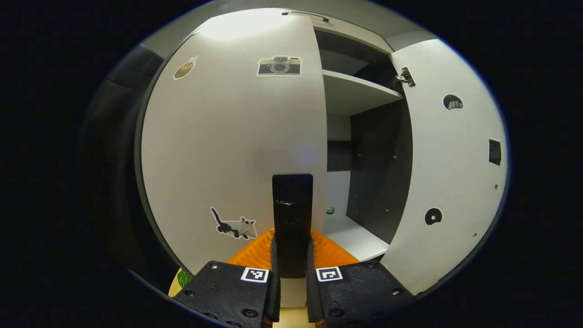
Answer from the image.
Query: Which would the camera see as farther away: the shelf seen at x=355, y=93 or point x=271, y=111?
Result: shelf seen at x=355, y=93
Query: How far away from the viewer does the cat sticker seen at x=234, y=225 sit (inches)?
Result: 6.0
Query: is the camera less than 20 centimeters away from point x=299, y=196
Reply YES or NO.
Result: YES
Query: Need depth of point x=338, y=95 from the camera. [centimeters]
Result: 28.5
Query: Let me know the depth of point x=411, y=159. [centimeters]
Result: 23.4
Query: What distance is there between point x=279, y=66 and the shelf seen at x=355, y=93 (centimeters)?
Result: 19.8
